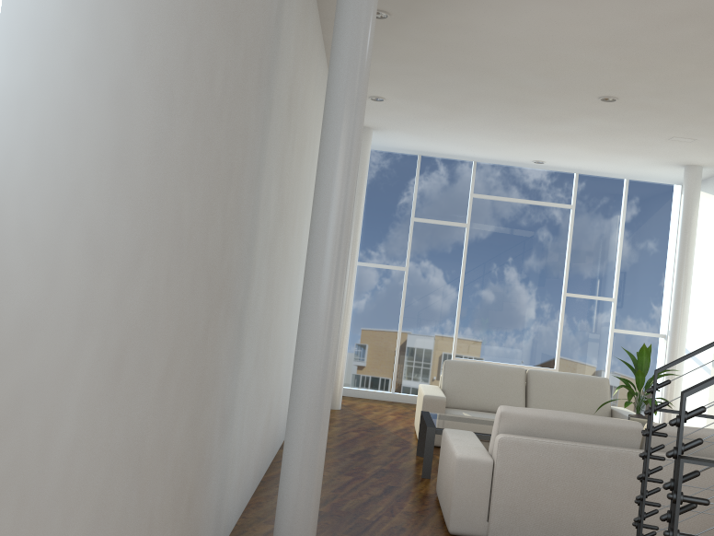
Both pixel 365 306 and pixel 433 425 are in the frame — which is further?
pixel 365 306

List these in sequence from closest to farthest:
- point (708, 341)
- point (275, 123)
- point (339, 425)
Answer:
point (275, 123) < point (339, 425) < point (708, 341)

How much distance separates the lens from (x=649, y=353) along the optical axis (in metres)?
4.74

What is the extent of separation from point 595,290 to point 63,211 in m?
7.36

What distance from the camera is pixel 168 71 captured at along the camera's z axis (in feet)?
5.02

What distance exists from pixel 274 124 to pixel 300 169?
46.2 inches

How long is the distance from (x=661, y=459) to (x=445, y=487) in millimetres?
1260

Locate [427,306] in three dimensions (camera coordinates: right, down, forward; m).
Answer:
(0.69, 0.37, 7.94)

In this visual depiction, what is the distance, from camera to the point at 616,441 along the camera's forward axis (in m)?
3.50

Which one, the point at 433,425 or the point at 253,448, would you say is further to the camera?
the point at 433,425

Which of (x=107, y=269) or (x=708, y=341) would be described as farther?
(x=708, y=341)

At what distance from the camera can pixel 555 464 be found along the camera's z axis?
3416 mm

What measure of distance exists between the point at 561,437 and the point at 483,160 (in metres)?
4.71

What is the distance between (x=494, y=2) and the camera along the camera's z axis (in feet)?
12.5

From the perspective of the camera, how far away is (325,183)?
282 cm

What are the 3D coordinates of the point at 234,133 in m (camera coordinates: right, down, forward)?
(-0.34, -0.37, 2.26)

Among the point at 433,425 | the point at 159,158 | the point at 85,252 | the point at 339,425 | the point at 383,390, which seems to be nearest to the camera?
the point at 85,252

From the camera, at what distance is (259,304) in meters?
3.22

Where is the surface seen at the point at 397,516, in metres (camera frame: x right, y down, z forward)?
(0.18, 1.12, 3.68)

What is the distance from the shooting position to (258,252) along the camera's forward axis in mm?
3020

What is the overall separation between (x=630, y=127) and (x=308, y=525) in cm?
421

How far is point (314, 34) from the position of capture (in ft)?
13.6

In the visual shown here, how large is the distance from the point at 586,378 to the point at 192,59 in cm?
509
